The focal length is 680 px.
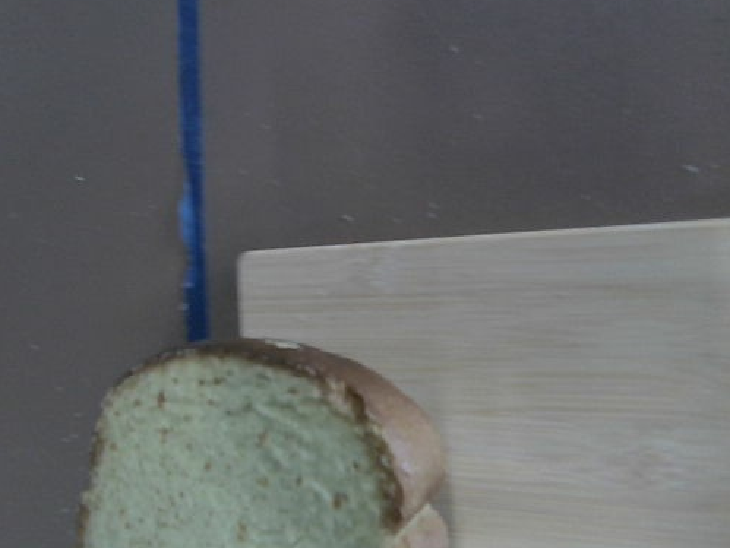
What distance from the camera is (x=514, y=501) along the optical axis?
0.207 metres

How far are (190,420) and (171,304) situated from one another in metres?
0.118

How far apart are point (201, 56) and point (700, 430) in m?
0.216

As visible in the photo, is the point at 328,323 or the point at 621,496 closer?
the point at 621,496

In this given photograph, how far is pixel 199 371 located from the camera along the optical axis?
0.517 ft

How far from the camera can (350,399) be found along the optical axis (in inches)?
5.73

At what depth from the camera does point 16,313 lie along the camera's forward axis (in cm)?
29.4

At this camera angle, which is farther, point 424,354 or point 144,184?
point 144,184

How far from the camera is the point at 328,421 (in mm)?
146

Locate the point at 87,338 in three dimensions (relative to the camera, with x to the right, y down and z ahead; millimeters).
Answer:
(-118, 27, 281)

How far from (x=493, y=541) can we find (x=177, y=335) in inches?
5.49

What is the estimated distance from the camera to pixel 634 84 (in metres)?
0.215

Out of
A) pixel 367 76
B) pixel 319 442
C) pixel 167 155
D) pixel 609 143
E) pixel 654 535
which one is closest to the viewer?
pixel 319 442

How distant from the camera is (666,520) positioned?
19.5 centimetres

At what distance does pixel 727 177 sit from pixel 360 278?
114 millimetres

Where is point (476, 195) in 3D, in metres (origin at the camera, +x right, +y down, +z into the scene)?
(0.037, -0.026, 0.229)

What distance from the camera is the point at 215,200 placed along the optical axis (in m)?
0.262

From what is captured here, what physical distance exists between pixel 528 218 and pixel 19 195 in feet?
0.723

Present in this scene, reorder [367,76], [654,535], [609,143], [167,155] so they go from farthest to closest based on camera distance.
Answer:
[167,155] → [367,76] → [609,143] → [654,535]

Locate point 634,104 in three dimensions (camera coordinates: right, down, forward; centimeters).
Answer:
(8.3, -5.3, 21.4)

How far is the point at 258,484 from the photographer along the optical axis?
151mm

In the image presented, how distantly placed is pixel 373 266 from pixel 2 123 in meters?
0.195
